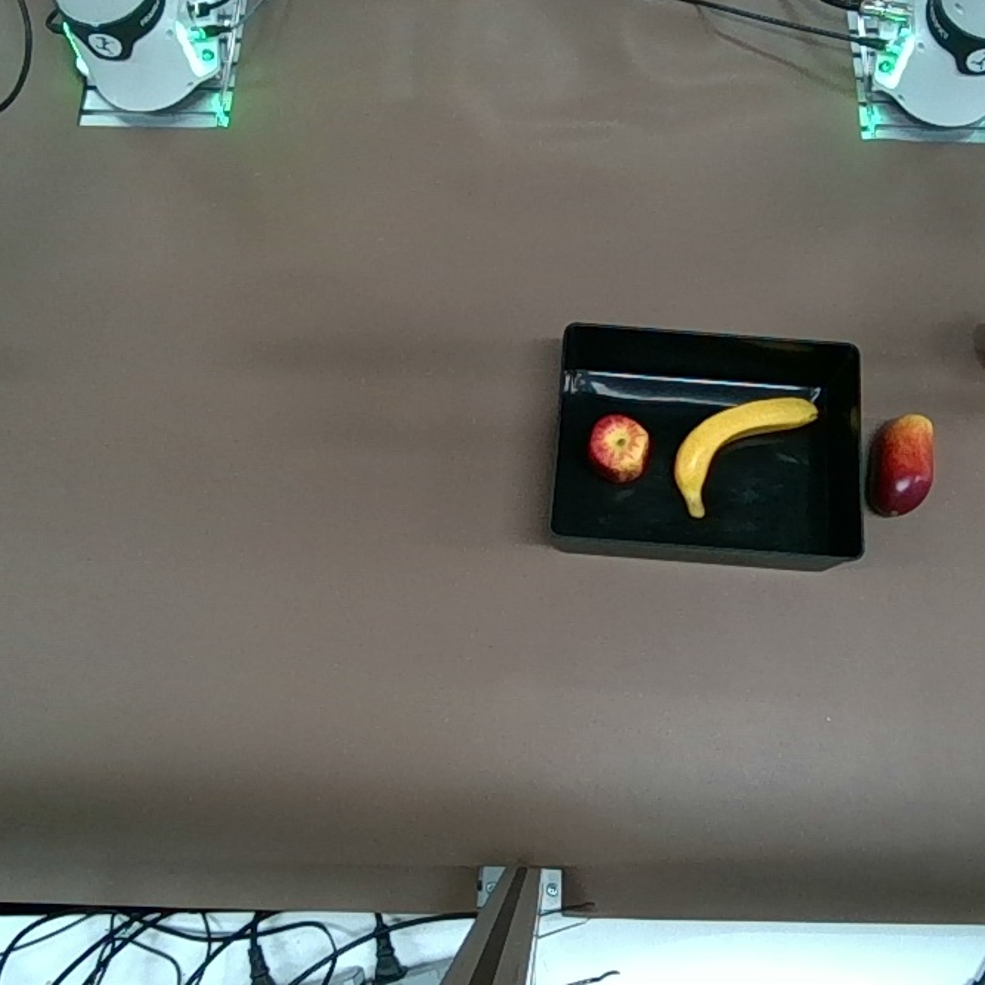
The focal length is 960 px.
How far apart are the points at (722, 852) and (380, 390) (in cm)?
63.1
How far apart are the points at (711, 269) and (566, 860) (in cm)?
69.9
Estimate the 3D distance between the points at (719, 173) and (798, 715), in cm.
67.2
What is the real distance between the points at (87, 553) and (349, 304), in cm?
41.3
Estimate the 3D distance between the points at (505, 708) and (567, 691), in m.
0.068
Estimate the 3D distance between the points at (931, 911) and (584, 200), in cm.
88.5
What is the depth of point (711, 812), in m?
0.993
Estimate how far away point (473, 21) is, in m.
1.301
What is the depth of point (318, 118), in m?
1.263
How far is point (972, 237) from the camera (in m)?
1.205
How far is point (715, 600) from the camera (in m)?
1.061
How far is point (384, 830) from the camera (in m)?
0.985
